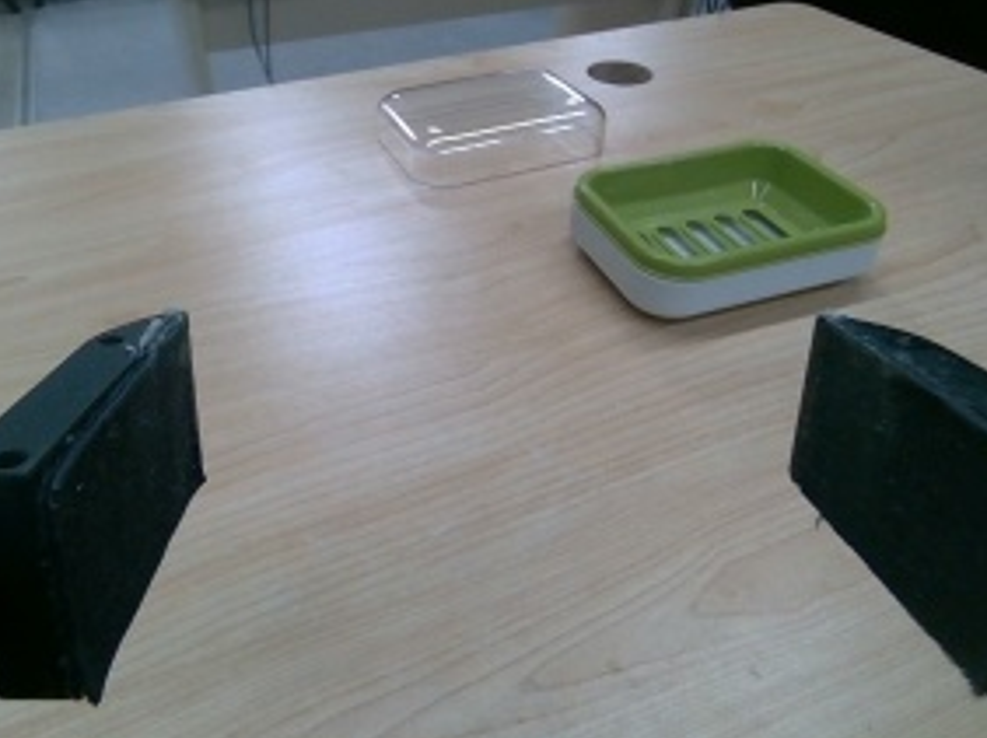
the green soap dish width (cm) ... 13.6
